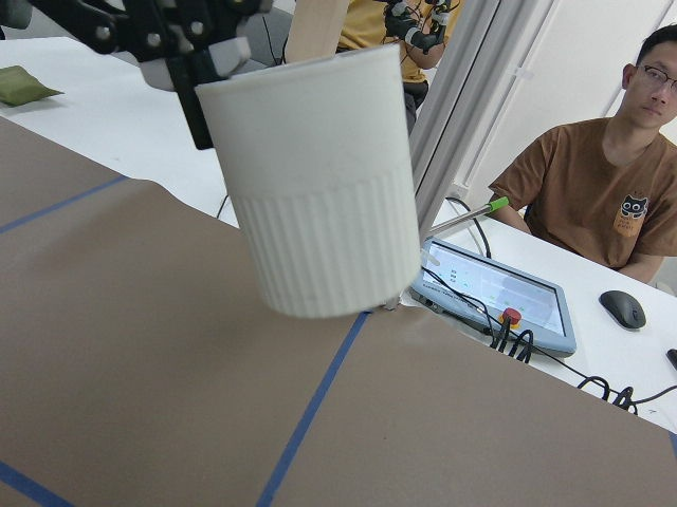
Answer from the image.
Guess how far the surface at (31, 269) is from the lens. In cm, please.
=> about 50.7 cm
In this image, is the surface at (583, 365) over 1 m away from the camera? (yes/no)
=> no
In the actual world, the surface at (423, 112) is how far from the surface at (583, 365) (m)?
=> about 0.582 m
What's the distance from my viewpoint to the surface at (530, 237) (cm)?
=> about 124.4 cm
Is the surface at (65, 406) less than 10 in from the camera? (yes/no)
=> no
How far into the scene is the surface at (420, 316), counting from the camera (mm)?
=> about 637 mm
